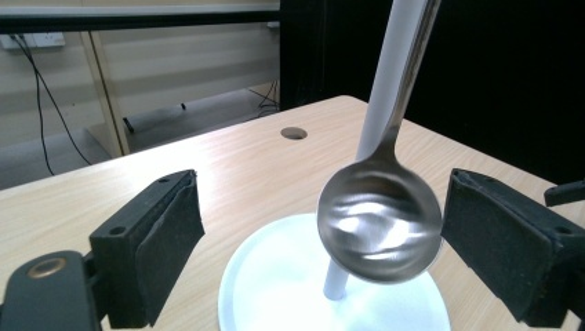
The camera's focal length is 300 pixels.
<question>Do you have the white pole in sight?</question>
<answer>Yes</answer>
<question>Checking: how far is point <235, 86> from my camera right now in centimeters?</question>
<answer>169.3 cm</answer>
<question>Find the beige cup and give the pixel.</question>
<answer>No beige cup in this image</answer>
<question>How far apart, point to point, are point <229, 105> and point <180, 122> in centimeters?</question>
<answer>39.3 cm</answer>
